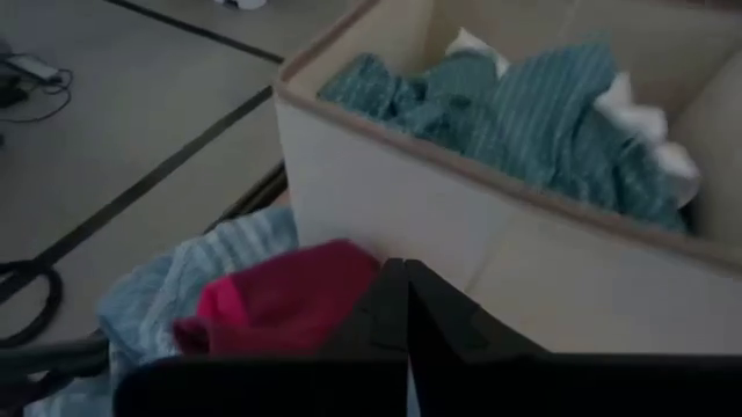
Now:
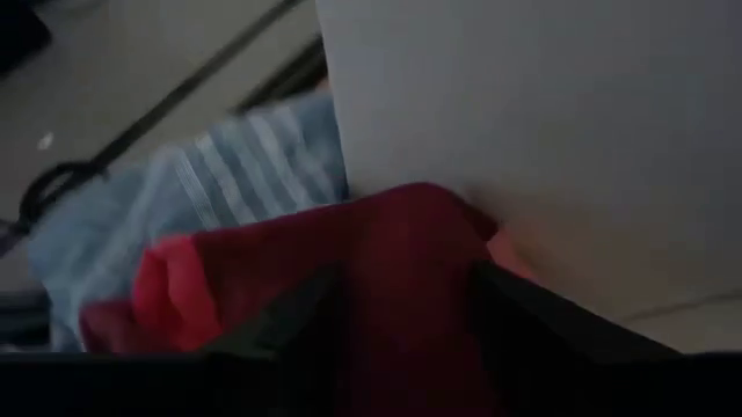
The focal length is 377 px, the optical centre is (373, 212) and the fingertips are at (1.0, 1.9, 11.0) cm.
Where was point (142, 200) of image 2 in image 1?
[173, 273]
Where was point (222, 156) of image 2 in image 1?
[223, 245]
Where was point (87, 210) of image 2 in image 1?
[138, 281]
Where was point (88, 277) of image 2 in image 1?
[146, 319]
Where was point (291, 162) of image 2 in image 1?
[266, 248]
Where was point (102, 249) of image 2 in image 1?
[152, 303]
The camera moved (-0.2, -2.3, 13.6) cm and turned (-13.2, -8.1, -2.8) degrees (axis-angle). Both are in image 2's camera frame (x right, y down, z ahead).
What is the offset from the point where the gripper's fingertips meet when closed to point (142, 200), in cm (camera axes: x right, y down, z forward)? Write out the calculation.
Same point in image 1: (173, 273)
Lens distortion: small
With the camera's turn undone = (173, 273) rotated by (13.2, 8.1, 2.8) degrees = (238, 177)
Shift in x = 238 − 142 = 96 px
Pixels from centre = 238 − 373 = -135 px
Depth = (focal length × move right − pixels from centre × move ahead) ÷ shift = (377 × (-0.2) − (-135) × 13.6) ÷ 96 = (-75.4 − (-1836)) ÷ 96 = 1760.6 ÷ 96 = 18.3 cm
Right of the camera ≈ -11.4 cm
Down from the camera ≈ -0.6 cm
Offset = (right, down, depth) − fingertips = (-11.4, -0.6, 18.3) − (1.0, 1.9, 11.0) = (-12.4, -2.5, 7.3) cm
Would the fingertips close on that exact spot? no
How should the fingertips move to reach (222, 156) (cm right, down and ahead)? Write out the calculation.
Same point in image 1: (223, 245)
Lens distortion: small
With the camera's turn undone = (223, 245) rotated by (13.2, 8.1, 2.8) degrees = (282, 152)
Shift in x = 282 − 222 = 60 px
Pixels from centre = 282 − 373 = -91 px
Depth = (focal length × move right − pixels from centre × move ahead) ÷ shift = (377 × (-0.2) − (-91) × 13.6) ÷ 60 = (-75.4 − (-1237.6)) ÷ 60 = 1162.2 ÷ 60 = 19.4 cm
Right of the camera = (x − centre x) × depth ÷ focal length = (222 − 373) × 19.4 ÷ 377 = -7.8 cm
Down from the camera = (y − centre y) × depth ÷ focal length = (156 − 212) × 19.4 ÷ 377 = -2.9 cm
Offset = (right, down, depth) − fingertips = (-7.8, -2.9, 19.4) − (1.0, 1.9, 11.0) = (-8.8, -4.8, 8.4) cm
Would the fingertips close on that exact spot? no
